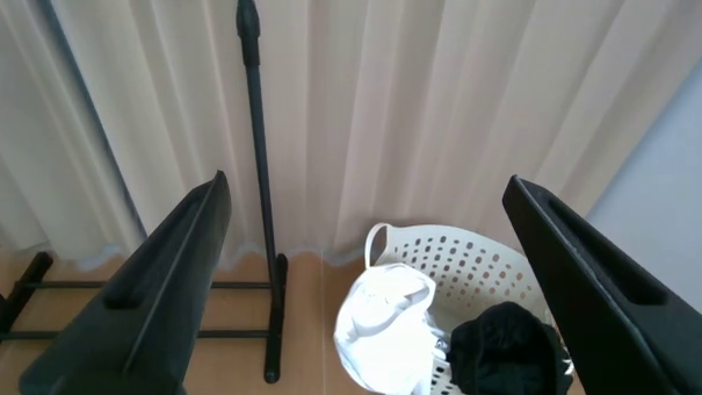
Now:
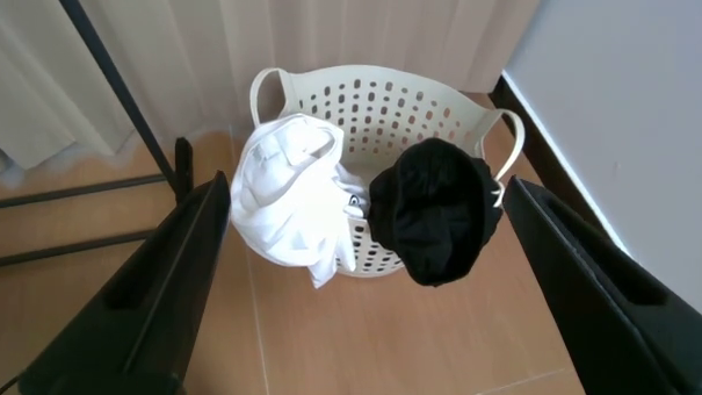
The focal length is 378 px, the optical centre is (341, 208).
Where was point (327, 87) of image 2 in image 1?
[418, 239]
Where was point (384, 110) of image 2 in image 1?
[462, 263]
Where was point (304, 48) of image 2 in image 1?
[400, 203]
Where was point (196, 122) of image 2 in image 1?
[296, 243]
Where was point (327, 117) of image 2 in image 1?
[413, 262]
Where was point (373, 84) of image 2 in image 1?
[456, 241]
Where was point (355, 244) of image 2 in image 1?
[432, 382]
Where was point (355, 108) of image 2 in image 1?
[437, 257]
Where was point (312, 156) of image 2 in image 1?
[407, 299]
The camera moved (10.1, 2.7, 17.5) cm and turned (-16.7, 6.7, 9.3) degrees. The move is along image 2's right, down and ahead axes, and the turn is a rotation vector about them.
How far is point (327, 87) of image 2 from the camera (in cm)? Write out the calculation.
In image 1: (418, 239)
Lens distortion: small
Without the rotation = (418, 239) rotated by (16.7, -6.7, -9.3) degrees = (369, 119)
Disparity in x = 369 - 327 = 42 px
Pixels from centre = 369 - 341 = 28 px
Depth = (focal length * move right - pixels from centre * move ahead) / disparity = (378 * 10.1 - 28 * 17.5) / 42 = (3817.8 - 490) / 42 = 3327.8 / 42 = 79.2 cm
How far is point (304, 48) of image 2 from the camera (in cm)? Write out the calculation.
In image 1: (400, 203)
Lens distortion: small
Without the rotation = (400, 203) rotated by (16.7, -6.7, -9.3) degrees = (346, 84)
Disparity in x = 346 - 304 = 42 px
Pixels from centre = 346 - 341 = 5 px
Depth = (focal length * move right - pixels from centre * move ahead) / disparity = (378 * 10.1 - 5 * 17.5) / 42 = (3817.8 - 87.5) / 42 = 3730.3 / 42 = 88.8 cm
